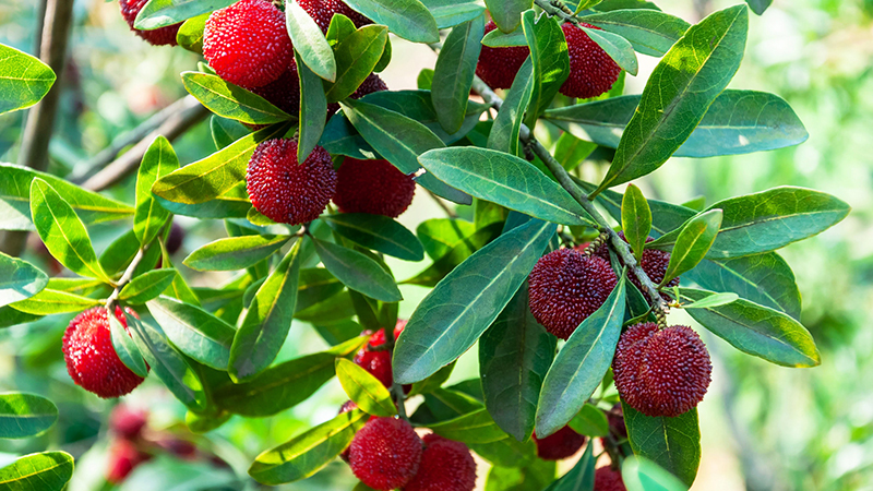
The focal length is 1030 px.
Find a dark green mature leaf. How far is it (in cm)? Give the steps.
Location: (712, 131)
Opposite edges: (543, 116), (805, 129)
Size in pixels = √((805 - 543)² + (129 - 116)²) = 262 px
Real size ≈ 7.6 cm
Distance = focal length × real size / size in pixels = 1030 × 7.6 / 262 = 29.9 cm
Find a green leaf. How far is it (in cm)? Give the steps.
Location: (681, 93)
Opposite edges: (602, 189), (744, 6)
Size in pixels = √((744 - 602)² + (189 - 6)²) = 232 px
Real size ≈ 5.9 cm
Distance = focal length × real size / size in pixels = 1030 × 5.9 / 232 = 26.2 cm
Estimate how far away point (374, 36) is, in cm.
25.8
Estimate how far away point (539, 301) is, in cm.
26.8
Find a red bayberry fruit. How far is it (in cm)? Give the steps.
Location: (661, 369)
Opposite edges: (616, 354), (708, 385)
Size in pixels = √((708 - 616)² + (385 - 354)²) = 97 px
Real size ≈ 2.4 cm
Distance = focal length × real size / size in pixels = 1030 × 2.4 / 97 = 25.5 cm
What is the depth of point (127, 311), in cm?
31.1
